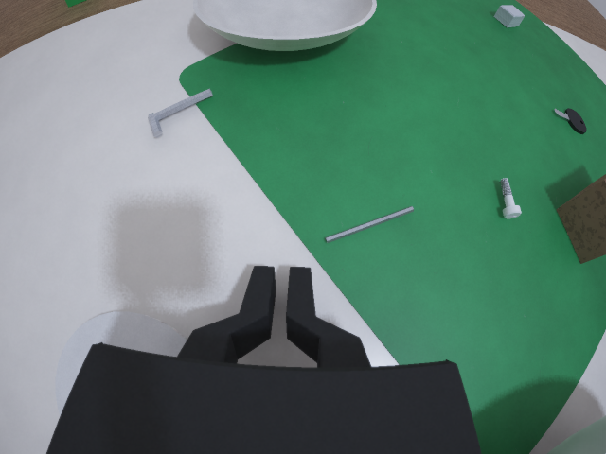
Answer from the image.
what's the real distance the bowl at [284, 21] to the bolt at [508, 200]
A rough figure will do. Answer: ~20 cm
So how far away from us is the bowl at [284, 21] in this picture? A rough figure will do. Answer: ~20 cm
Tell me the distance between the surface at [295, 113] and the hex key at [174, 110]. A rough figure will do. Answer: ~7 cm
